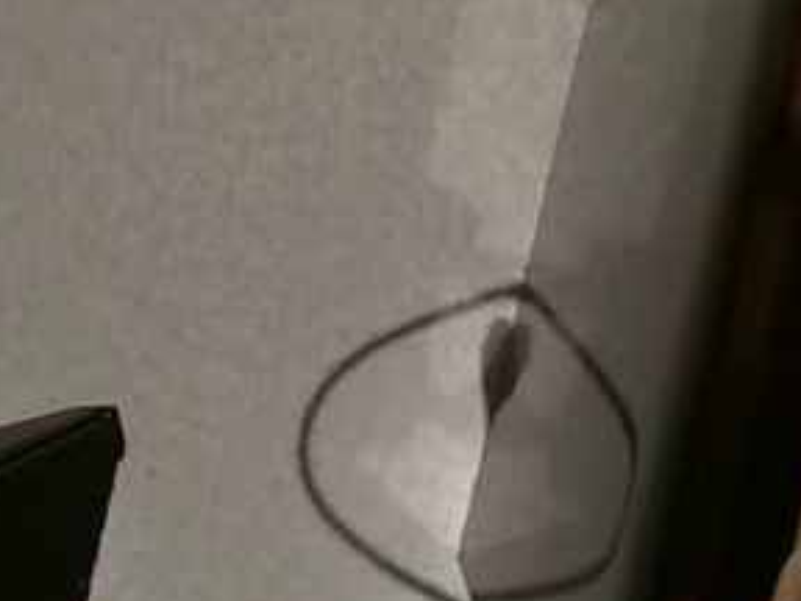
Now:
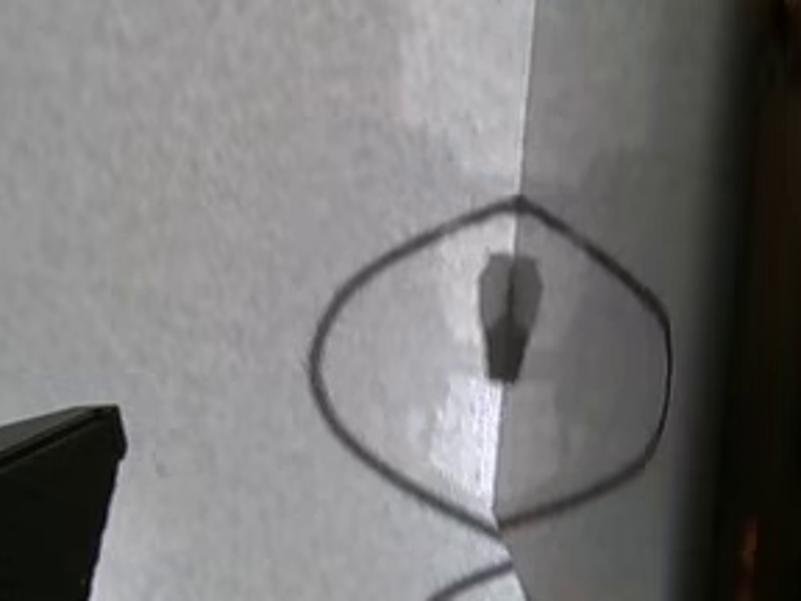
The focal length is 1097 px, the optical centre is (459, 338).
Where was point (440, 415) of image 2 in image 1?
[421, 462]
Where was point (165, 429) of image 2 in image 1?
[160, 436]
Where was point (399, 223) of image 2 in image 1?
[410, 280]
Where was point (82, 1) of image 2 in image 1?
[150, 28]
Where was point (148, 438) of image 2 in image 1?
[144, 442]
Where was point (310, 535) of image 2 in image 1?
[281, 556]
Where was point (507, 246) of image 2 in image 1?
[509, 316]
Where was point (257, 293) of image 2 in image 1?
[268, 321]
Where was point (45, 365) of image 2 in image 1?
[58, 358]
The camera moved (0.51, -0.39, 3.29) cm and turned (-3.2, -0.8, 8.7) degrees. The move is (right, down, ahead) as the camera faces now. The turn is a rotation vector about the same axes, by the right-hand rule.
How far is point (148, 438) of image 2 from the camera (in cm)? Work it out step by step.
In image 1: (144, 442)
Lens distortion: small
Without the rotation = (144, 442) rotated by (3.2, 0.8, -8.7) degrees = (176, 425)
Parallax in x = 176 - 148 = 28 px
Pixels from centre = 176 - 459 = -283 px
Depth = (focal length · move right - pixels from centre · move ahead) / parallax = (1097 · 0.51 - (-283) · 3.29) / 28 = (559.47 - (-931.07)) / 28 = 1490.54 / 28 = 53.2 cm
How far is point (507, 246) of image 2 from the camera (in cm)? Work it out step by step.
In image 1: (509, 316)
Lens distortion: small
Without the rotation = (509, 316) rotated by (3.2, 0.8, -8.7) degrees = (516, 246)
Parallax in x = 516 - 507 = 9 px, too small to triangulate
Depth ≈ 49.8 cm
